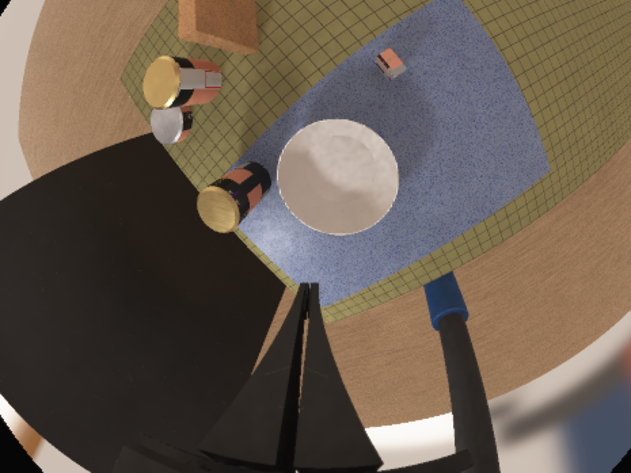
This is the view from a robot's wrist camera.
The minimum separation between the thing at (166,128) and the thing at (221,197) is 11.8 centimetres.
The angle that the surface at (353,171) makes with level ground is 0°.
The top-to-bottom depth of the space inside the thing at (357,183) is 5.2 centimetres.
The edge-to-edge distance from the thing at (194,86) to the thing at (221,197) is 12.2 centimetres.
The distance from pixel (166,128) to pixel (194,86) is 12.4 centimetres.
